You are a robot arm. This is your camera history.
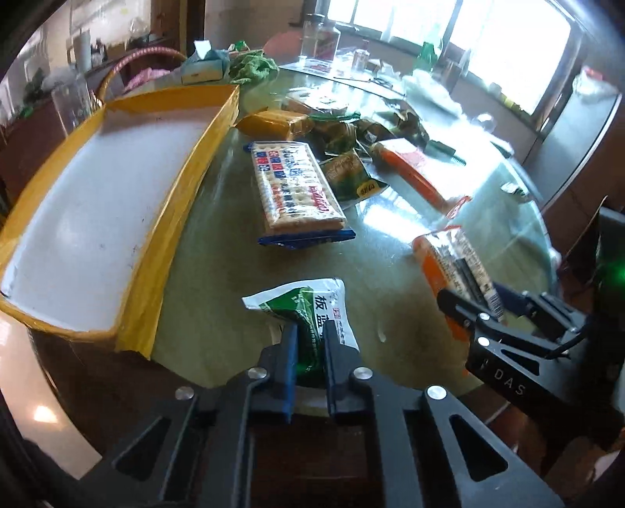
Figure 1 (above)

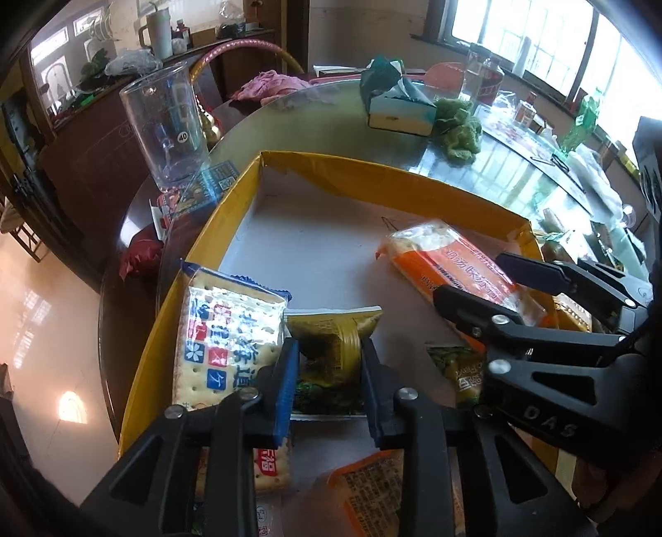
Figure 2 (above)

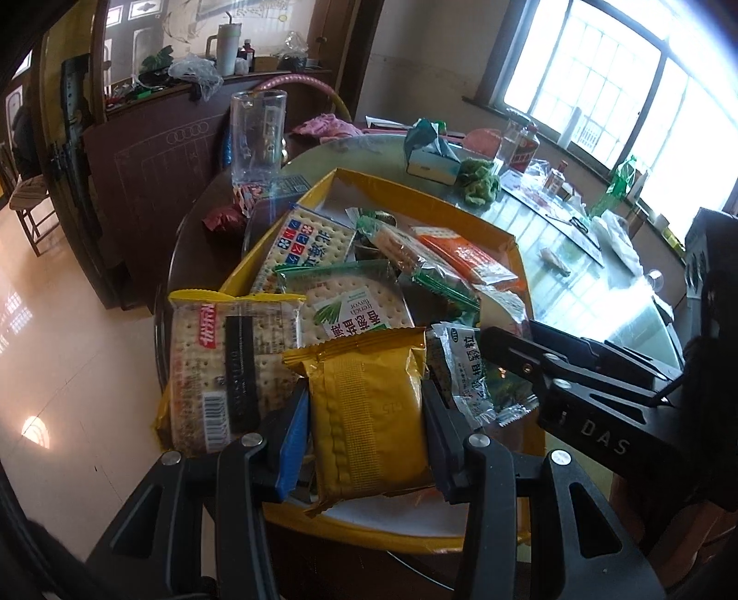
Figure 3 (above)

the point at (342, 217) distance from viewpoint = 295 mm
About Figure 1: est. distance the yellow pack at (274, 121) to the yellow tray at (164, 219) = 154 mm
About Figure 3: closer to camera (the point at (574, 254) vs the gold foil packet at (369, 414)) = the gold foil packet at (369, 414)
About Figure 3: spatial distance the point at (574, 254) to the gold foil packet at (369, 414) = 557 mm
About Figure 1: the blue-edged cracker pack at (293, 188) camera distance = 174 mm
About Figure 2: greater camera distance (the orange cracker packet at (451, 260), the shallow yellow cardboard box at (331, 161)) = the shallow yellow cardboard box
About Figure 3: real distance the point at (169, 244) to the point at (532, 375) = 1273 mm
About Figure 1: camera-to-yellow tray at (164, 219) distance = 120 mm
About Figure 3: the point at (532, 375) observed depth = 112 mm
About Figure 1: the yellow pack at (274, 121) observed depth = 208 mm
